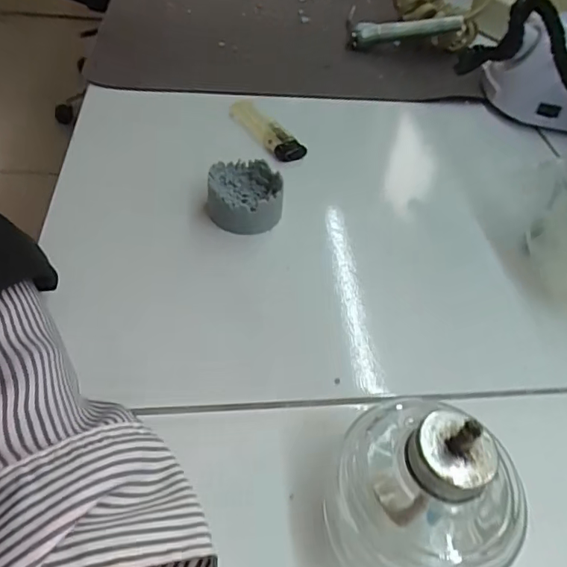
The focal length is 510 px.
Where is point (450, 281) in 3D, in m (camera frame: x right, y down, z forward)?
(0.171, -0.002, 0.520)

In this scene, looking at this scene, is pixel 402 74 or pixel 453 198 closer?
pixel 453 198

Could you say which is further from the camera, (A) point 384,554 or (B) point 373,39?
(B) point 373,39

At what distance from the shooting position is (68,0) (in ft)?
4.717

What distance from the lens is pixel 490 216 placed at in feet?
1.520

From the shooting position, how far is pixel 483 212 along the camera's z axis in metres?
0.464

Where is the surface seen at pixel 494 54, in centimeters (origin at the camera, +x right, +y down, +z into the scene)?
(14.5, -15.7, 34.8)

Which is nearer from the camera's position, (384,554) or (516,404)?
(384,554)

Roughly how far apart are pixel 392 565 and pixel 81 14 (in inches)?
64.32

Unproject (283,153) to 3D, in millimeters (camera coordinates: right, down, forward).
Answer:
(0, -98, 380)

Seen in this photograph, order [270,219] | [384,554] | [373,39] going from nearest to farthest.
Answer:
1. [384,554]
2. [270,219]
3. [373,39]

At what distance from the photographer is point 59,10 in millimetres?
1509

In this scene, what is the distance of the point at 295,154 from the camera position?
38.0 cm

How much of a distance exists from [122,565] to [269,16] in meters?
0.614

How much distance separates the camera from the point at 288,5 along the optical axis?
0.589 metres

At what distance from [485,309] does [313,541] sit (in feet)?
1.200

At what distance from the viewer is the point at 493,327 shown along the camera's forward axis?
518mm

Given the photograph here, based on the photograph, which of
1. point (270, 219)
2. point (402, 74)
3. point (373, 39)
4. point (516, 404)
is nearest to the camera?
point (516, 404)

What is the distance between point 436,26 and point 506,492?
446 millimetres

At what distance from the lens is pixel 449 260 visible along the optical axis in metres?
0.502

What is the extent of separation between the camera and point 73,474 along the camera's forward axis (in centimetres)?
15.9

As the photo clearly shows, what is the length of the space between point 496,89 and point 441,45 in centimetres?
10.9

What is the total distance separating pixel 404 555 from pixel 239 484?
74 mm
